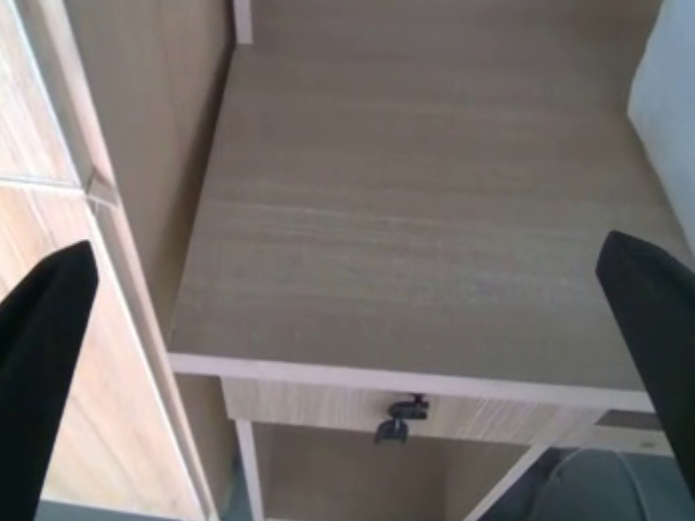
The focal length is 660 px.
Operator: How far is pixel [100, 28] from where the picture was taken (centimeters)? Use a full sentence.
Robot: From the lens, pixel [100, 28] is about 33.1 centimeters away.
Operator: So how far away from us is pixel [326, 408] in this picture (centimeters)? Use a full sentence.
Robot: Pixel [326, 408] appears at a camera distance of 51.8 centimeters.
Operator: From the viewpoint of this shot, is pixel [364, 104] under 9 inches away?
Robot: No
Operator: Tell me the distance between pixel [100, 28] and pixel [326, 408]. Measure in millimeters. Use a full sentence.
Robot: The 3D distance between pixel [100, 28] and pixel [326, 408] comes to 320 millimeters.
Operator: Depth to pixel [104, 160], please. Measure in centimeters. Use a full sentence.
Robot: Looking through the camera, pixel [104, 160] is about 36.3 centimeters away.
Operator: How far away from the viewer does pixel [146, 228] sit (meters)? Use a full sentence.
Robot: The camera is separated from pixel [146, 228] by 0.451 meters.
